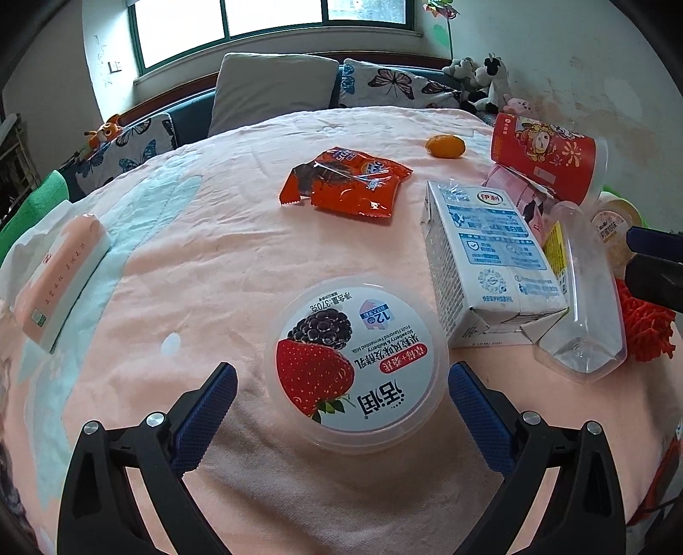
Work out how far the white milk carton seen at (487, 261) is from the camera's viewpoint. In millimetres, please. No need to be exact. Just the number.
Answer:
115
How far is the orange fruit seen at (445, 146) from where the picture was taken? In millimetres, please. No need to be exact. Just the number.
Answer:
265
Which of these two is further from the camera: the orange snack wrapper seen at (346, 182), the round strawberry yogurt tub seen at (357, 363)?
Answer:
orange snack wrapper
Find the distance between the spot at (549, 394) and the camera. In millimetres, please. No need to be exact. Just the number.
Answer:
108
